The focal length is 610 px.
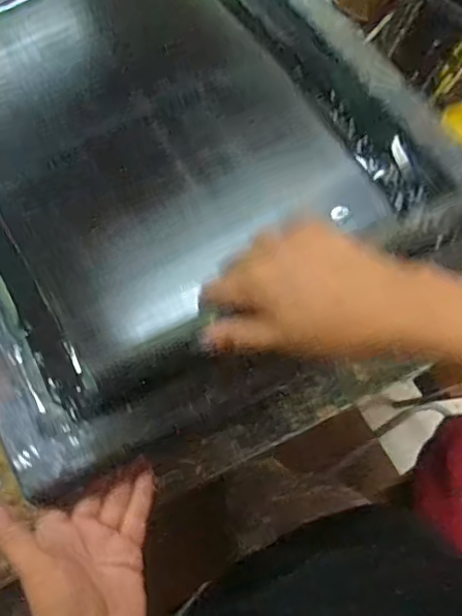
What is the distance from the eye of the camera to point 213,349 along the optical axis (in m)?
0.417

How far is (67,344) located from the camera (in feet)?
1.693

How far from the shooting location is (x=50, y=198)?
58.4 centimetres

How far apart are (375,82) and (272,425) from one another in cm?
34.6

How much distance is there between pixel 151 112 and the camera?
0.630 m

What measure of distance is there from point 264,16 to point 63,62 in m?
0.216

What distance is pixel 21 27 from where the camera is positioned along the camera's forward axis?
27.09 inches

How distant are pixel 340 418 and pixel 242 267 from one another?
3.938 feet

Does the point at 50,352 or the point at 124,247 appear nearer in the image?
the point at 50,352

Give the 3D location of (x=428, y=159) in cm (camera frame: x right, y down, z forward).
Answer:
(16.2, -12.3, 57.6)

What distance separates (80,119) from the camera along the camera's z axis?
62.3cm

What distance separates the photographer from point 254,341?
0.404 metres

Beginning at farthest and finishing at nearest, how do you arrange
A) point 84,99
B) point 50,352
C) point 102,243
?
point 84,99 > point 102,243 > point 50,352

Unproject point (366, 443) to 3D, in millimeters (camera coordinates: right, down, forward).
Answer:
(313, 336, 1520)

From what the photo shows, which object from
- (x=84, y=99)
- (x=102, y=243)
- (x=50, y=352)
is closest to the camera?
(x=50, y=352)

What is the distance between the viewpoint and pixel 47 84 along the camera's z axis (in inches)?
25.29

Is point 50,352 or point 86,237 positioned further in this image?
point 86,237

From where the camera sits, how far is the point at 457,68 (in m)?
0.677

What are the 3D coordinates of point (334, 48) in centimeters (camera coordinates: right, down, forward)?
(8.9, -23.8, 62.1)

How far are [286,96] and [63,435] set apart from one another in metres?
0.402

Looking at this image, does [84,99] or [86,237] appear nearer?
[86,237]

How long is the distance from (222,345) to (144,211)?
22.1cm

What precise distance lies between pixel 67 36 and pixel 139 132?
159 millimetres
